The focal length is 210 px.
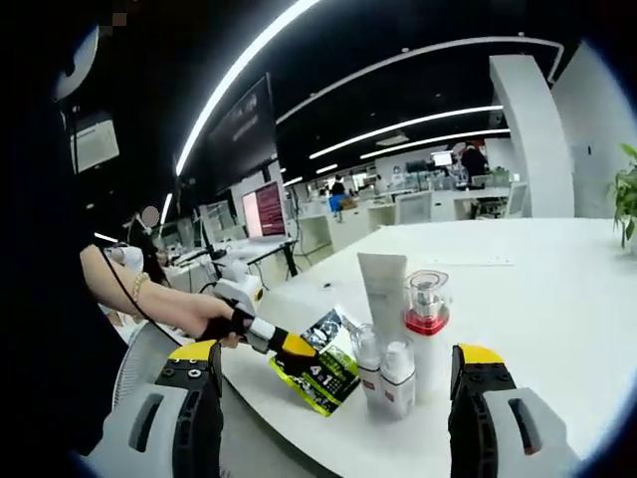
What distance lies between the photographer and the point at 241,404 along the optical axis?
24.5cm

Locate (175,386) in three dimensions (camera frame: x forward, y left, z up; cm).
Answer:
(5.3, 6.3, -5.6)

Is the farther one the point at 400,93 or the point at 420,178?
the point at 420,178

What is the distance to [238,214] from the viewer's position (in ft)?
14.887

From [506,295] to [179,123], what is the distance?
3750 millimetres

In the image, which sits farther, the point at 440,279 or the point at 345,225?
the point at 345,225

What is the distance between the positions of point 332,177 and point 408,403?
5926 mm

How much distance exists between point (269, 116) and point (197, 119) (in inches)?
104.62

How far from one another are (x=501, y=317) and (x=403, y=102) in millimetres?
4416

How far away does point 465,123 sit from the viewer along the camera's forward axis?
407.5 cm

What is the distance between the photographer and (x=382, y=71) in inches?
89.26

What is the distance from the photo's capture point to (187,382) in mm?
58

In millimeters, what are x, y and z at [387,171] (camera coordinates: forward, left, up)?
(5506, -1587, 2170)

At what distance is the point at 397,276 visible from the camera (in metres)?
0.191

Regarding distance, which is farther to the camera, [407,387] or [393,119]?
[393,119]

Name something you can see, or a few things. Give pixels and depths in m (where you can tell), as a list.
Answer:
- white tube (383, 289): 0.207 m
- green sachet (323, 363): 0.267 m
- white table (537, 289)
- red collar (426, 323): 0.169 m

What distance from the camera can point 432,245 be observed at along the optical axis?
2.460 ft

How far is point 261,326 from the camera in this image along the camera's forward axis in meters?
0.264
